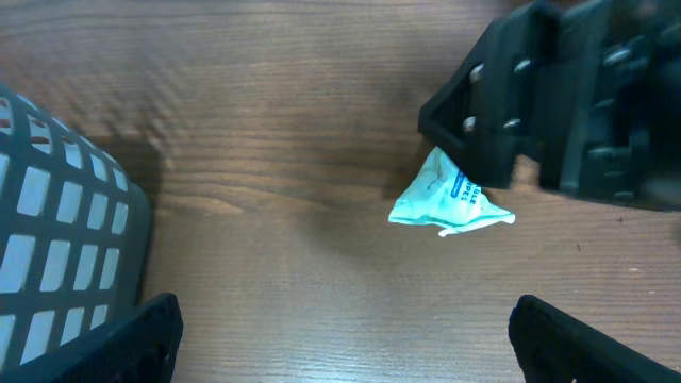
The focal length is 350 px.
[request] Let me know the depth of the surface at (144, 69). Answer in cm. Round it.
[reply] Maybe 32 centimeters.
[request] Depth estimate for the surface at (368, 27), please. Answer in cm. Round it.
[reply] Close to 31 centimeters.
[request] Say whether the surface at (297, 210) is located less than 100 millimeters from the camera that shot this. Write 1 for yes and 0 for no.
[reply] 0
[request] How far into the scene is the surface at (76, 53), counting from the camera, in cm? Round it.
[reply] I'd estimate 34 centimeters.
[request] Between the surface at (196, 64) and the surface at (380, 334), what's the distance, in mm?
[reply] I get 285 millimeters.
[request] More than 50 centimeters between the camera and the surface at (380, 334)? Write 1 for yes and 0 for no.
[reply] 0
